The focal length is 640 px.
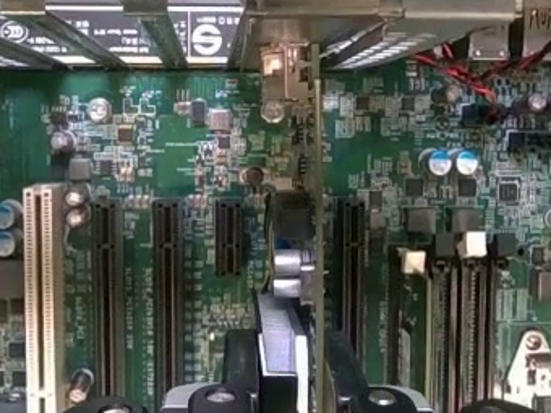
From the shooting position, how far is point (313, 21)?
0.12m

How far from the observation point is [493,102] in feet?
0.72

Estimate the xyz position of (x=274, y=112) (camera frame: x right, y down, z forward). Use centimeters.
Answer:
(0.0, -3.2, 21.6)

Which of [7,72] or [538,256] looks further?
[538,256]

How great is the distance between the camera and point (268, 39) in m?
0.14

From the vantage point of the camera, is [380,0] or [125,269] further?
[125,269]

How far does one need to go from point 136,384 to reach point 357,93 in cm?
12.5

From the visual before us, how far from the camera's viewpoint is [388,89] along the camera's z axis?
0.720 ft

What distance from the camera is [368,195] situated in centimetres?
22.3

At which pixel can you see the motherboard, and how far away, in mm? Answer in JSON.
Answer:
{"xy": [143, 148], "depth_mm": 213}

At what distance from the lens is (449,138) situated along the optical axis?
22.4 centimetres

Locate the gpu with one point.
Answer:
[289,245]

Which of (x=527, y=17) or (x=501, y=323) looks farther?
(x=501, y=323)

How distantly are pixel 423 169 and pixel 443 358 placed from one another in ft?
0.22

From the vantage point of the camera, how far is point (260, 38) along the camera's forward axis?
13.8 cm

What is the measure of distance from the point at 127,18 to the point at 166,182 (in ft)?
0.34

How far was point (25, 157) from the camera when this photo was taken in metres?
0.21

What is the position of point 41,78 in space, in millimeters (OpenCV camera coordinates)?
(-79, -43, 208)

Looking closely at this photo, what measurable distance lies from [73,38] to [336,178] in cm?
11.0
